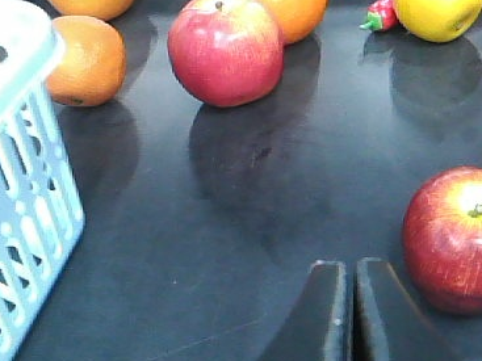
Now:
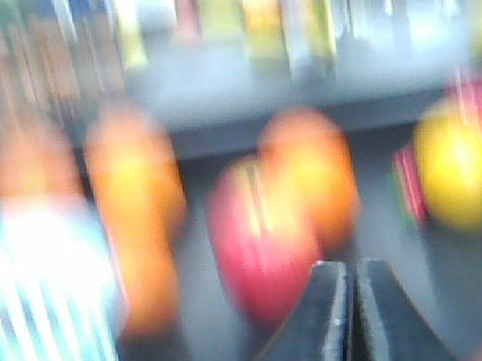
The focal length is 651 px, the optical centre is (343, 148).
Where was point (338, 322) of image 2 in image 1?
on the gripper
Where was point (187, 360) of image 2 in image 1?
[131, 137]
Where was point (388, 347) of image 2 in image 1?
on the gripper
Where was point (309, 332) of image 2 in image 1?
on the gripper
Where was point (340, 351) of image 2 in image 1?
on the gripper
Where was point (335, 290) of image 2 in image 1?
on the gripper
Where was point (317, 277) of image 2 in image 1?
on the gripper
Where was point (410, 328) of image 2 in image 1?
on the gripper
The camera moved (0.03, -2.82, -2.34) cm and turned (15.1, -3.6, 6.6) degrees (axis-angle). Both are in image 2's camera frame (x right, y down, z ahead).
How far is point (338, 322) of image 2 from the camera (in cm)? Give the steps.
Match in image 1: it moves with the camera, so can't triangulate
Depth ≈ 9.3 cm
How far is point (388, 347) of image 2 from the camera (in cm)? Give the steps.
Match in image 1: it moves with the camera, so can't triangulate
Depth ≈ 8.6 cm
